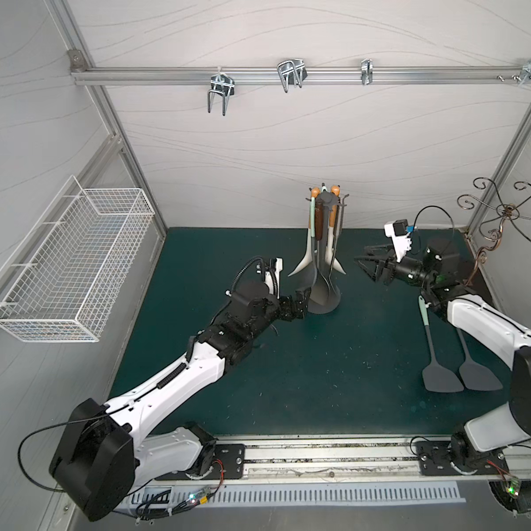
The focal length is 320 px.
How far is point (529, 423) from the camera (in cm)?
46.5
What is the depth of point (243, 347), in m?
0.593
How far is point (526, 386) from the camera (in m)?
0.455
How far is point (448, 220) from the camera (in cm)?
61.9
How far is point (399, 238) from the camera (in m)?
0.733
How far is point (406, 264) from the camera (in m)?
0.746
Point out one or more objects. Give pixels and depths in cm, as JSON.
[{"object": "grey spatula mint handle", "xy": [436, 379], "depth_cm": 85.3}, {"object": "copper mug tree stand", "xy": [496, 222], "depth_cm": 86.4}, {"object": "steel turner wood handle", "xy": [322, 200], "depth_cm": 73.7}]
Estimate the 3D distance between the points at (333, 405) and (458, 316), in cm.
40.7
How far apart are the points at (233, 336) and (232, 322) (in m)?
0.027
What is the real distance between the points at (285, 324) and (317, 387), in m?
0.254
